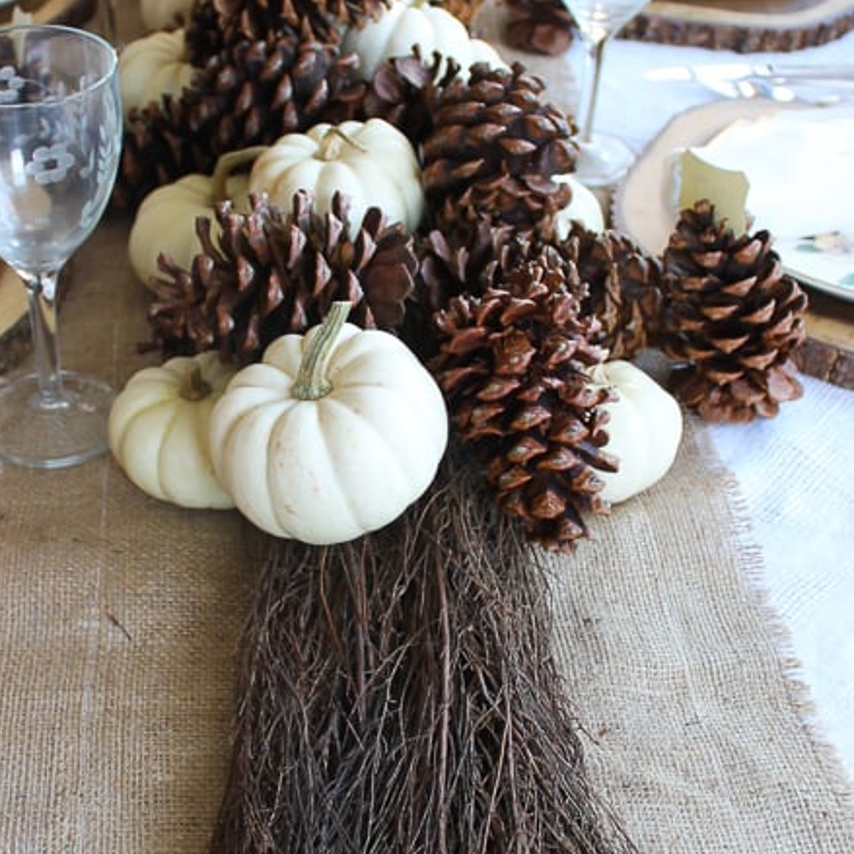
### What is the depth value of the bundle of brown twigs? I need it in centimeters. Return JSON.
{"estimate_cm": 78.0}

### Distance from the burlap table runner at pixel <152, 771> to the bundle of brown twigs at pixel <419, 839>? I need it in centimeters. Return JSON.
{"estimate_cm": 11.8}

